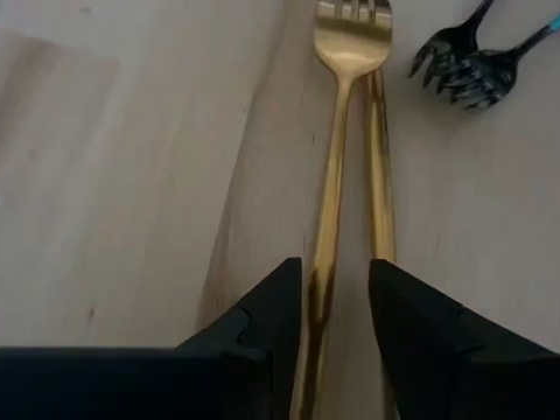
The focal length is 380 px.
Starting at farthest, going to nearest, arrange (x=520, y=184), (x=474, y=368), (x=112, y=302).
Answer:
1. (x=520, y=184)
2. (x=112, y=302)
3. (x=474, y=368)

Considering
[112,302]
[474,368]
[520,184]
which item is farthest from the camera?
[520,184]

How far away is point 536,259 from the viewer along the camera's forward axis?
0.126 meters

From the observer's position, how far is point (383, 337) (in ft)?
0.291

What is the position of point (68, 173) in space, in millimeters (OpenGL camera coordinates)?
(-66, 11, -122)

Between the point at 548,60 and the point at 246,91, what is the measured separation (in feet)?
0.425

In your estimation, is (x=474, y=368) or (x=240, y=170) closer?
(x=474, y=368)

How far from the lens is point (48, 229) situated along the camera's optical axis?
11.7 cm

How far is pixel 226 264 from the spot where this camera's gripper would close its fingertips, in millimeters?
35

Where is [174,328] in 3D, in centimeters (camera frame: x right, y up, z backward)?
(-3.0, -3.4, -11.1)

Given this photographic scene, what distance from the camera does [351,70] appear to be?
0.436ft

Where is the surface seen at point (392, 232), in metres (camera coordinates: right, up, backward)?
(0.037, -0.008, -0.123)

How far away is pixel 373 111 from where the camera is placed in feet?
0.447

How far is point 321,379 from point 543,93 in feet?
0.466

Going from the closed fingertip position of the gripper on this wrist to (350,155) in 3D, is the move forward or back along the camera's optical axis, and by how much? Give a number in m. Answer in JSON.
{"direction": "forward", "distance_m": 0.024}

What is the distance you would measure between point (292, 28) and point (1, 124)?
0.343 feet

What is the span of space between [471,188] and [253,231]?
80 mm

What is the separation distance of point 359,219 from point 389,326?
0.047m

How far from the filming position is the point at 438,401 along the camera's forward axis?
62 millimetres

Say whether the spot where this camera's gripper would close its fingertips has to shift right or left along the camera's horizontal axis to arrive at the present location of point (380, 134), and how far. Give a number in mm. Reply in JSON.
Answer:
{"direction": "right", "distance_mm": 19}

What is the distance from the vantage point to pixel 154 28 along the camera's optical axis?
0.141 meters

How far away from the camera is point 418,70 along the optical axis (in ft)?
0.471

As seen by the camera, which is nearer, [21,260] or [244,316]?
[244,316]

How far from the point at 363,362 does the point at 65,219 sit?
100 mm

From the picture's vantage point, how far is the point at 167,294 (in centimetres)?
11.4

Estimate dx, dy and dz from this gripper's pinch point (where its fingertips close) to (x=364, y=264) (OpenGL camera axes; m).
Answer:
(0.010, 0.003, -0.013)

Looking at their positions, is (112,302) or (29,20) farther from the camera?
(29,20)
